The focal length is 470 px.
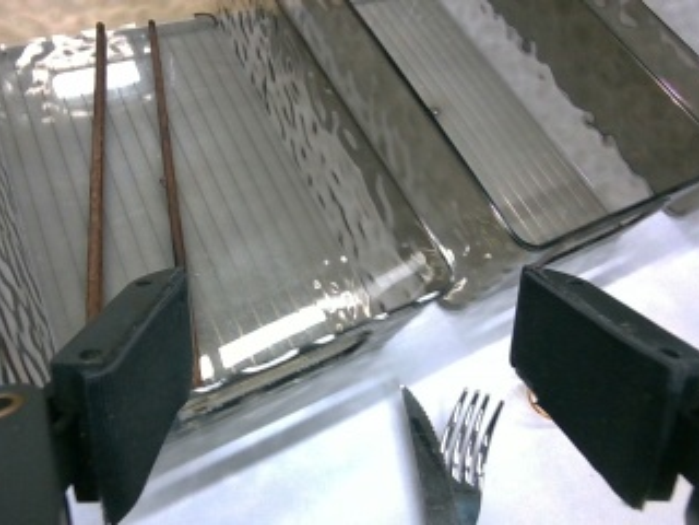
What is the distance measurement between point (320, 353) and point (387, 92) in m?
0.139

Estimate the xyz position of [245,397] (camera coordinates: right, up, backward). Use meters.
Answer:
(-0.042, -0.055, -0.190)

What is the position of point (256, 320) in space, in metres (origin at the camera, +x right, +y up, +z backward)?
(-0.046, -0.029, -0.232)

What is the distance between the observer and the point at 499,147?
0.330 metres

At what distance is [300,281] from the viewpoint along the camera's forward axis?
0.813ft

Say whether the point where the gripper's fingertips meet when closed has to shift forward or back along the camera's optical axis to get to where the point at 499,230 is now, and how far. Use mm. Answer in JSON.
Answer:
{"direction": "forward", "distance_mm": 90}

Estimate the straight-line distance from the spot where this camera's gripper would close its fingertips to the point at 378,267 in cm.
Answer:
12.2

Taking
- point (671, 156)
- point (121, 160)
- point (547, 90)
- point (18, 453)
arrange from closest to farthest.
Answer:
point (18, 453) → point (121, 160) → point (671, 156) → point (547, 90)

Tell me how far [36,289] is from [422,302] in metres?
0.177

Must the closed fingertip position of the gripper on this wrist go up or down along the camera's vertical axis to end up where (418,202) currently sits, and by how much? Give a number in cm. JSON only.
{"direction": "up", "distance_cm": 3.8}

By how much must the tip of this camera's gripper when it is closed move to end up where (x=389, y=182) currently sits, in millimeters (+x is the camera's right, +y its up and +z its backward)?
(14, 40, -86)

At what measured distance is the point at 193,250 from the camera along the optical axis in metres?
0.240

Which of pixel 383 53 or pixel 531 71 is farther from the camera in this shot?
pixel 531 71

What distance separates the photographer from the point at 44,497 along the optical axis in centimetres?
4.6

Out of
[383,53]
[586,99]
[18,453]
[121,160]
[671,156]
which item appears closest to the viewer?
[18,453]

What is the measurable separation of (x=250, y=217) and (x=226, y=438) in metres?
0.115

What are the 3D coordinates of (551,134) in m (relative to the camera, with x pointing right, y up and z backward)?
(0.142, 0.091, -0.345)

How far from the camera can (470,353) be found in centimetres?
25.6

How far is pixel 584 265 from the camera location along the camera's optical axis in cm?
30.2

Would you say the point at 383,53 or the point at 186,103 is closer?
the point at 383,53

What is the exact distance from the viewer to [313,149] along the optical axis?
0.830 ft

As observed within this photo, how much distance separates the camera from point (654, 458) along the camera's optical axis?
70 millimetres

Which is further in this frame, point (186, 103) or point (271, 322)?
point (186, 103)

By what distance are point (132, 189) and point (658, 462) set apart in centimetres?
25.0

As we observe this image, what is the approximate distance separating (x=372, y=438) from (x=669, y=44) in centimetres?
29.6

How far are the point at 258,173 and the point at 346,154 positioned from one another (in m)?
0.071

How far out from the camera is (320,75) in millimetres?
219
